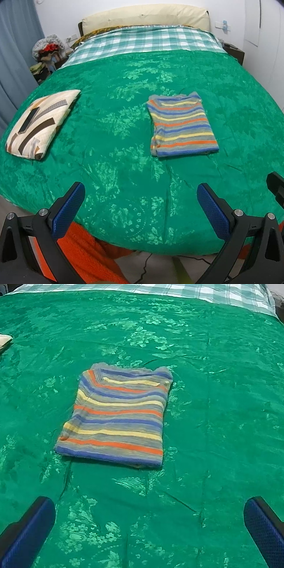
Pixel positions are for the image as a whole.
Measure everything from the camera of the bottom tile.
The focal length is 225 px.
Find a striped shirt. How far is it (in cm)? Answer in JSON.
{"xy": [118, 420], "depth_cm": 44.0}
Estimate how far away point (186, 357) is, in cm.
64.2
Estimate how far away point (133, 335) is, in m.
0.714
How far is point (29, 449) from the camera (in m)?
0.410
